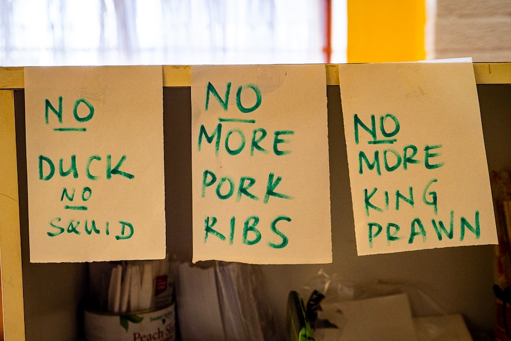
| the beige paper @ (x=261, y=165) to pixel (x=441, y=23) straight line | 13.0 inches |
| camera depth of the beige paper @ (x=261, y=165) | 26.7 inches |
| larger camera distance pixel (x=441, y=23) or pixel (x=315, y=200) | pixel (x=441, y=23) |
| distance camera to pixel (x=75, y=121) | 26.7 inches |
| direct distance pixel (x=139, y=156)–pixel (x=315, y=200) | 7.7 inches |
